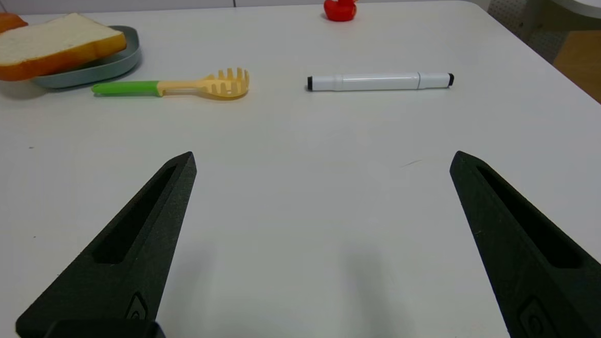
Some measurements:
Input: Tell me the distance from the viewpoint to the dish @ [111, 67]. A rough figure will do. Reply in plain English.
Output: Somewhere near 38 centimetres.
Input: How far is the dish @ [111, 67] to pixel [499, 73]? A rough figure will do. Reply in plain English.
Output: Just about 45 centimetres.
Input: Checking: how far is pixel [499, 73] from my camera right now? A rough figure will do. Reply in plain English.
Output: 39 centimetres or so.
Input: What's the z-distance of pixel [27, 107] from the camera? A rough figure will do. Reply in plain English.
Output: Maybe 35 centimetres.
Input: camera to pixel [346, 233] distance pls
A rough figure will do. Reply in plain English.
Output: Estimated at 22 centimetres.
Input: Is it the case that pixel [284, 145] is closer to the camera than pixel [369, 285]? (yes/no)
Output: no
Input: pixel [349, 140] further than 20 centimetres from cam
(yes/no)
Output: yes
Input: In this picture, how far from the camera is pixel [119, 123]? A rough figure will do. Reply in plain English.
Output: It's 32 centimetres away.
